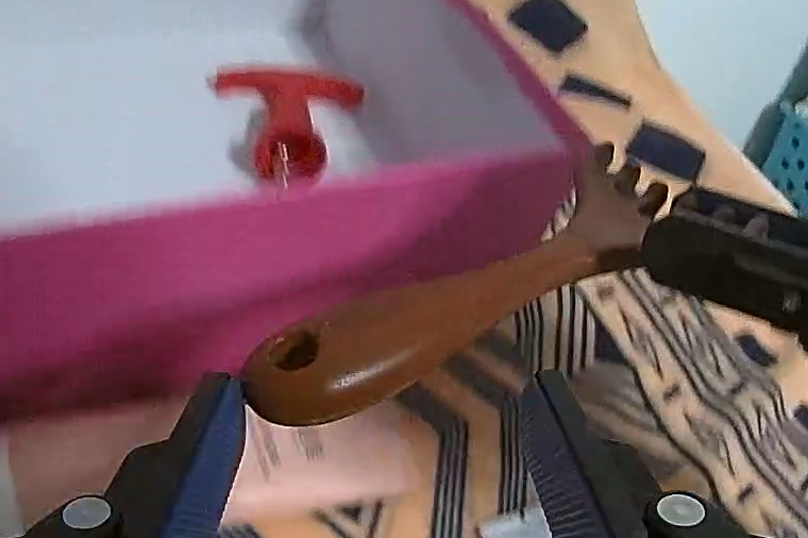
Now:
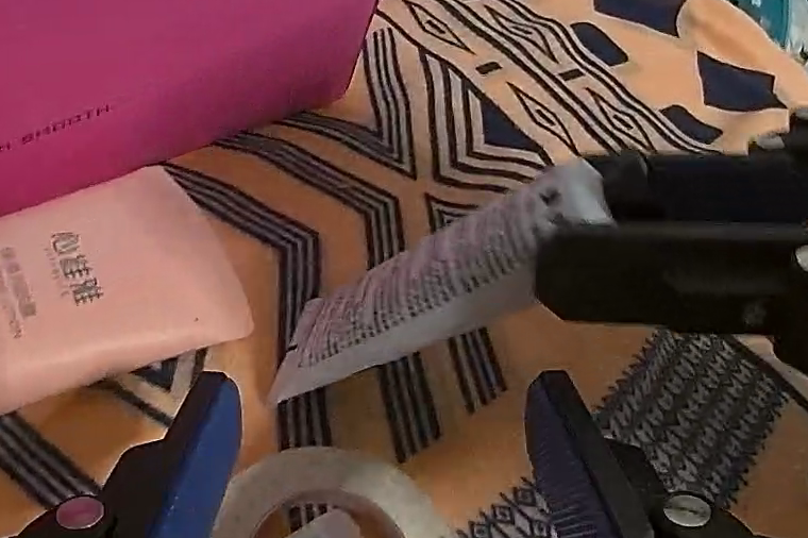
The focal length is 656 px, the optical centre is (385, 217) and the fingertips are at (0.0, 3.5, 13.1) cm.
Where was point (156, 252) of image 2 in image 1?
[354, 425]
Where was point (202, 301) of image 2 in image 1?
[383, 464]
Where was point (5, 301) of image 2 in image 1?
[257, 452]
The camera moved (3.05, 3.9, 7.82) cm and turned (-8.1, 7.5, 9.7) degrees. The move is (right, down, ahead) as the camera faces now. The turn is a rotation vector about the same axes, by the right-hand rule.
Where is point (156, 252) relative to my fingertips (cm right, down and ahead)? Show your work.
Match in image 1: (354, 425)
Lens distortion: too large to triangulate
Depth ≈ 16.4 cm
Right of the camera ≈ -6.0 cm
Down from the camera ≈ 0.9 cm
From the fingertips = (right, down, depth) − fingertips = (-6.0, 0.9, 16.4) − (0.0, 3.5, 13.1) = (-6.0, -2.6, 3.3) cm
Between the fingers? no
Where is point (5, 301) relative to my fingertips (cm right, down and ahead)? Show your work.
Match in image 1: (257, 452)
Lens distortion: too large to triangulate
Depth ≈ 13.6 cm
Right of the camera ≈ -9.0 cm
Down from the camera ≈ 2.0 cm
From the fingertips = (right, down, depth) − fingertips = (-9.0, 2.0, 13.6) − (0.0, 3.5, 13.1) = (-9.0, -1.5, 0.5) cm
Between the fingers? no
